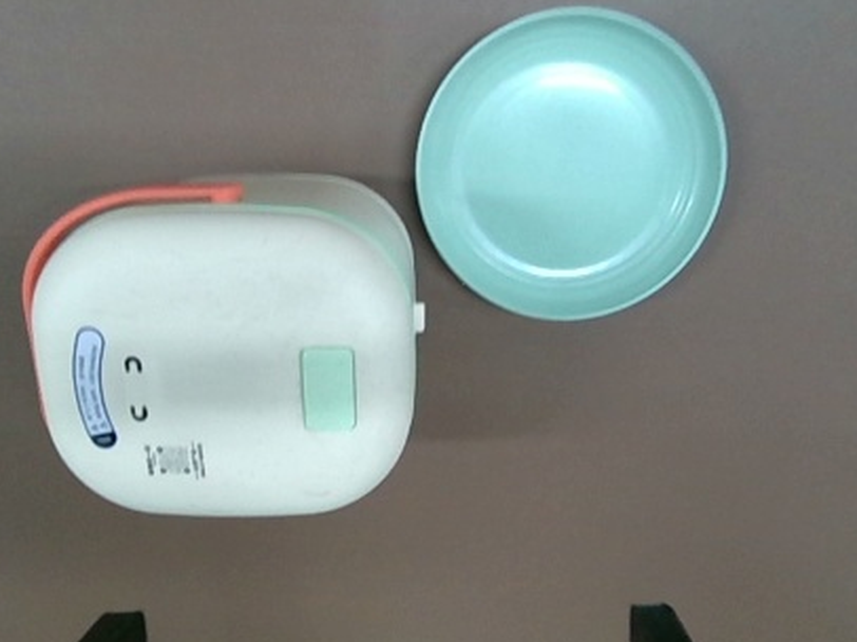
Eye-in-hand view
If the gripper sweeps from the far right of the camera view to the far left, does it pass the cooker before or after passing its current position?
After.
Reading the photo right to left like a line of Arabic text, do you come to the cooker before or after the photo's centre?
After.
